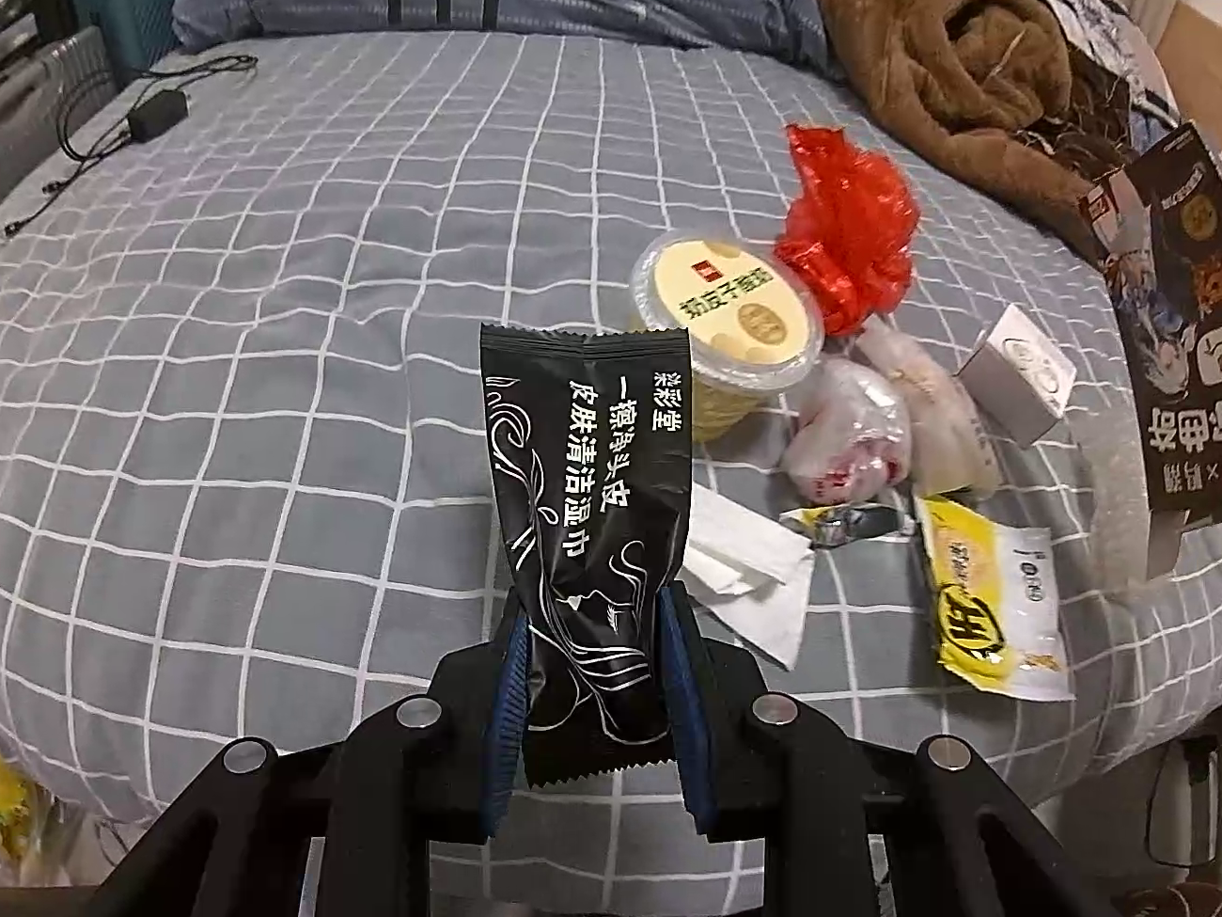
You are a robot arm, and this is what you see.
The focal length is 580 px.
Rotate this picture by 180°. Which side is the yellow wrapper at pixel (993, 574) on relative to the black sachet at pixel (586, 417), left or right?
left
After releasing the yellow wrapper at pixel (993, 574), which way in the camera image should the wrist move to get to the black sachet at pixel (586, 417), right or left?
left
